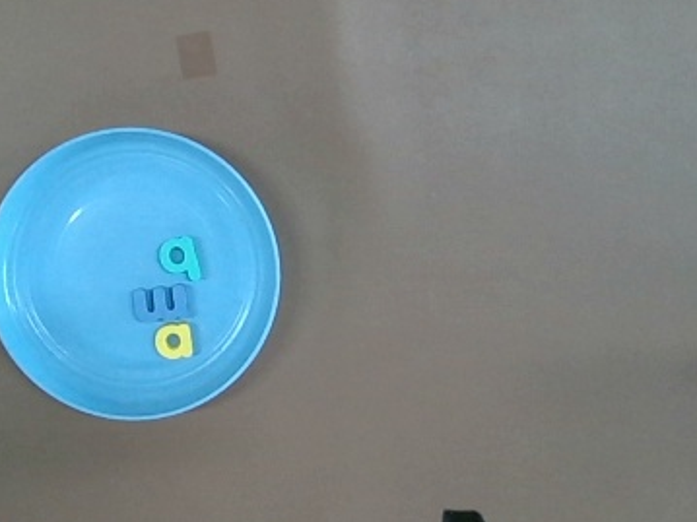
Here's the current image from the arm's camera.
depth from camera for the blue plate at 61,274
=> 50.4 centimeters from the camera.
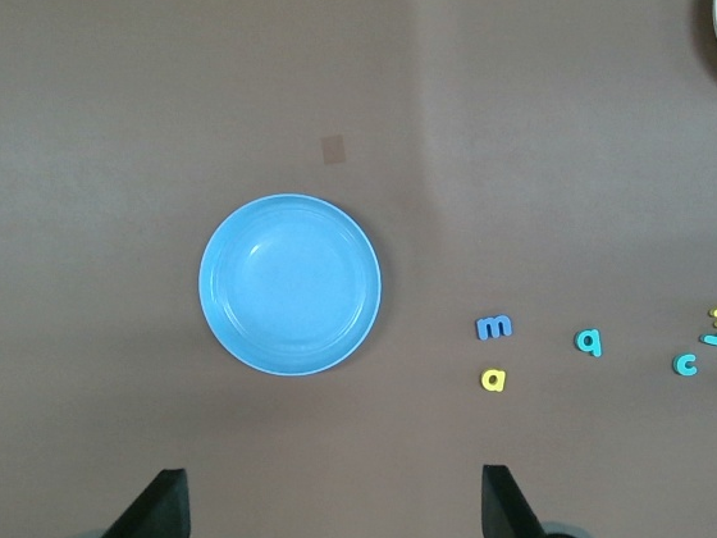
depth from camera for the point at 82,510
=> 59.5 centimeters from the camera.
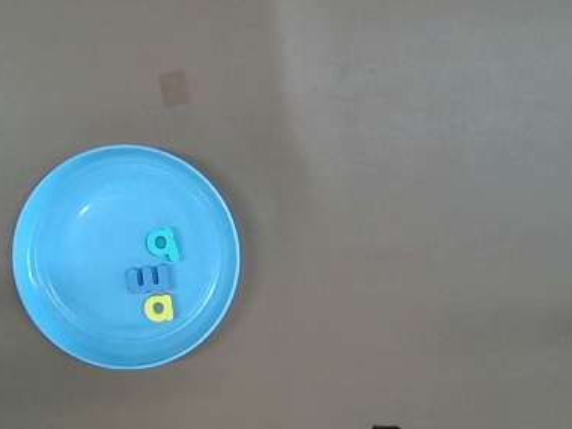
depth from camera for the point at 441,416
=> 56.5 centimeters from the camera.
